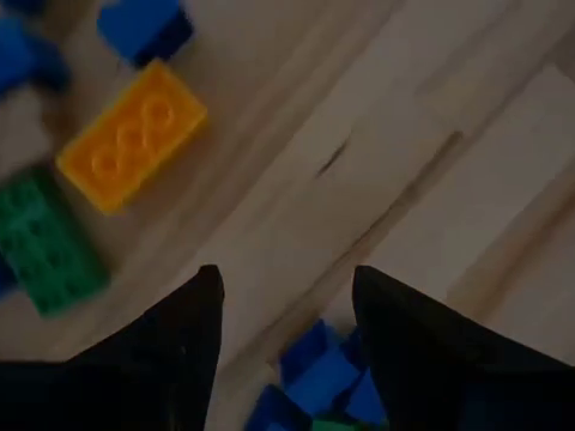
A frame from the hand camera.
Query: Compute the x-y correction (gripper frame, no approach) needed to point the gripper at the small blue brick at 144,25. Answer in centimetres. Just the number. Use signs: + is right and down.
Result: (-5.5, -7.5)
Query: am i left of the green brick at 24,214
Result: no
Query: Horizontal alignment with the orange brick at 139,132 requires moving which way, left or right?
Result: left
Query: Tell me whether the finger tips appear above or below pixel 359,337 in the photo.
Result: above
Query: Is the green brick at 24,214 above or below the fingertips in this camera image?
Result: above
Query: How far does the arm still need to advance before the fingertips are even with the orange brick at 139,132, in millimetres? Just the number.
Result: 74
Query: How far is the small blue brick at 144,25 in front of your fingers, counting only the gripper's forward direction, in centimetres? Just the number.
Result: 7.3
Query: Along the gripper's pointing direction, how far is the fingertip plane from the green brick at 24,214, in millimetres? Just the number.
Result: 73
